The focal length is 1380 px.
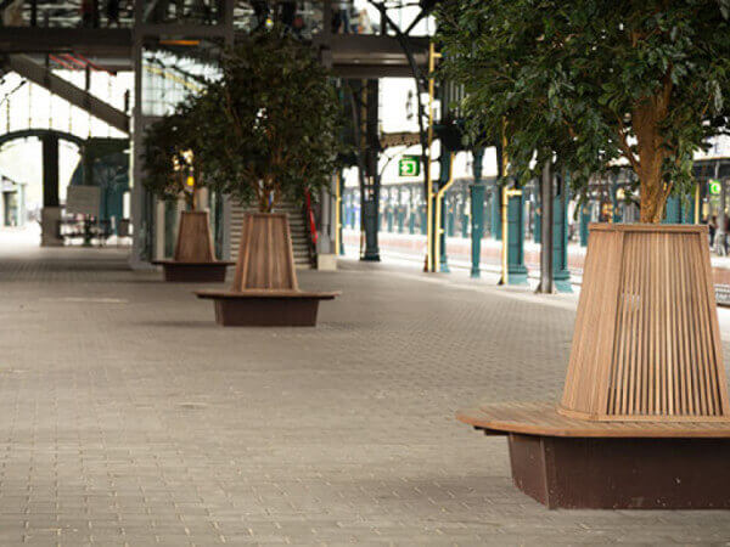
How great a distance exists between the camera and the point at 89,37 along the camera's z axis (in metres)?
38.5

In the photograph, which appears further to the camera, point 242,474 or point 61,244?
point 61,244

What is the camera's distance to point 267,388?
11852 mm

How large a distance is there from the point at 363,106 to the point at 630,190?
39.7m

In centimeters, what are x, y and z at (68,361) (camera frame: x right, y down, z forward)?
(-296, 88, 1388)

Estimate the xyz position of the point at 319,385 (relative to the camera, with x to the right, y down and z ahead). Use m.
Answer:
(-0.40, 0.98, 12.08)

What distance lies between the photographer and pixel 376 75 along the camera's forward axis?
4263cm

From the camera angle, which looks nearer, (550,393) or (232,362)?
(550,393)

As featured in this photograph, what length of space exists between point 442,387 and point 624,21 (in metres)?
5.64

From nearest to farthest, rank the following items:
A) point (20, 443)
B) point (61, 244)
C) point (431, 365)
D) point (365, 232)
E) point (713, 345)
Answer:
point (713, 345), point (20, 443), point (431, 365), point (365, 232), point (61, 244)

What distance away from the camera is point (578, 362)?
23.4 feet

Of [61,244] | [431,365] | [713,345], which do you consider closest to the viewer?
[713,345]

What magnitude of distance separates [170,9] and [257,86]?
2046cm

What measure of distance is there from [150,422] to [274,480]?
7.89 ft

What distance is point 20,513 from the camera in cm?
671

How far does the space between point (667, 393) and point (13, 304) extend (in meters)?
16.8

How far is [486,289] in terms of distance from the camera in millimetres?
29445

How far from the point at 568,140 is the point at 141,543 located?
3.12 meters

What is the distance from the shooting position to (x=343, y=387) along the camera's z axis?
1198cm

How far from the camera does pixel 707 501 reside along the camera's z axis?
6.90 metres

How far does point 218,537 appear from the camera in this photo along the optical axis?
6217mm

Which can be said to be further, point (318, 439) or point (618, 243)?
point (318, 439)

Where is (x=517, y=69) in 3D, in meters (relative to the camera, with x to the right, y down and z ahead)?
(0.81, -1.09, 7.36)
